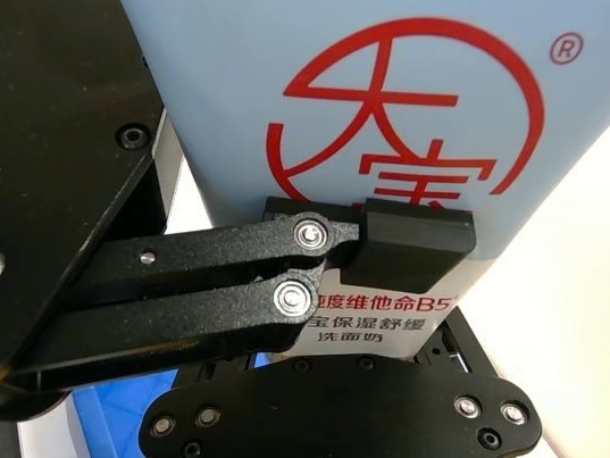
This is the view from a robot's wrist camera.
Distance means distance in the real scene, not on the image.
Distance (the spot at pixel (556, 399), the spot at pixel (603, 225))	20.3 cm
the spot at pixel (556, 399) depth	49.2 cm
the spot at pixel (433, 158) observed depth	8.3 cm
closest between the spot at pixel (362, 389) and the spot at pixel (603, 225)	the spot at pixel (362, 389)
camera depth of the spot at pixel (545, 234)	47.5 cm
more remote of the spot at pixel (161, 424) and the spot at pixel (523, 159)	the spot at pixel (161, 424)
measured distance the spot at pixel (545, 234) to the spot at pixel (523, 159)	44.9 cm
